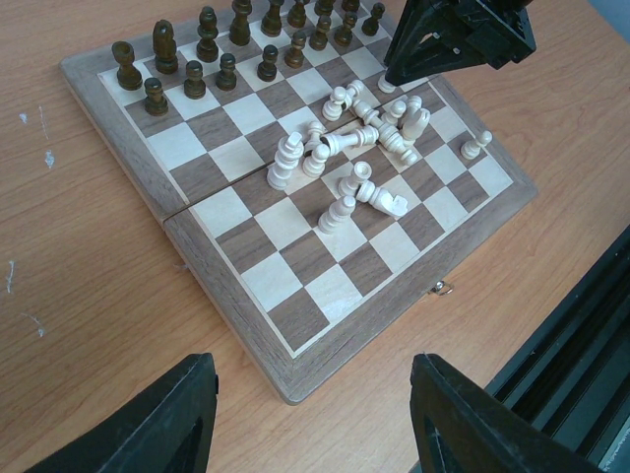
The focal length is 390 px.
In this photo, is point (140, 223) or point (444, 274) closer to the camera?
point (140, 223)

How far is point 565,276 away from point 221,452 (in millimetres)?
330

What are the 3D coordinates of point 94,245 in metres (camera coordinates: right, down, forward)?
(-0.146, 0.005, 0.257)

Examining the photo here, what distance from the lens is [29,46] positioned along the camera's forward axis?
0.29 meters

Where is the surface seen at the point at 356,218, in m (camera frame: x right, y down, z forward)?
(0.034, -0.015, 0.288)

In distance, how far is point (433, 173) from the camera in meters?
0.32

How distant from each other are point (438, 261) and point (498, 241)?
9.1 centimetres

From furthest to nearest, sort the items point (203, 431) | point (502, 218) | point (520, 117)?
point (520, 117), point (502, 218), point (203, 431)

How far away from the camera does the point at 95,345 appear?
238mm

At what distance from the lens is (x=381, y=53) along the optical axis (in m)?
0.35

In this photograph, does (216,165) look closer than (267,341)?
No

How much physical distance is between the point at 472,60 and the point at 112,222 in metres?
0.28

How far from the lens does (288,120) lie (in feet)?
0.99

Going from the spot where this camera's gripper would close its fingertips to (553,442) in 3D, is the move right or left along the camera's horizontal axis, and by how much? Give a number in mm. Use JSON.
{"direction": "right", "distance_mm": 34}

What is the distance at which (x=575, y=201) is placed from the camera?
392 mm

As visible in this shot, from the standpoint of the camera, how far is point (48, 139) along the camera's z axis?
10.79 inches

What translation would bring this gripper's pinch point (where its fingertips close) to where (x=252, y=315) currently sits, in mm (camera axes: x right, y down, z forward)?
(-38, 15, 148)

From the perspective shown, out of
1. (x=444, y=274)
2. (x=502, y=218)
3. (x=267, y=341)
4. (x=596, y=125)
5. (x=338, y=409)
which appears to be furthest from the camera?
(x=596, y=125)

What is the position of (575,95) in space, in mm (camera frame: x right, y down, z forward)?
(314, -171, 453)

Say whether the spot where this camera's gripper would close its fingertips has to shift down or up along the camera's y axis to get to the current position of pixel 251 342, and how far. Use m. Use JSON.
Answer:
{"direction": "down", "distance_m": 0.030}

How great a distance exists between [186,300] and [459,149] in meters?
0.26

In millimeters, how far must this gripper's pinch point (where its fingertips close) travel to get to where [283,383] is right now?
151

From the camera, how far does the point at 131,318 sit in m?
0.25

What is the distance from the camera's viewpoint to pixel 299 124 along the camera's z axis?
0.994 feet

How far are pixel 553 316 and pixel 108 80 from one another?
1.355ft

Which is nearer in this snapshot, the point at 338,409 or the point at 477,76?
the point at 338,409

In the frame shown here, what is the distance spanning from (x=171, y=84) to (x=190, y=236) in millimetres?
122
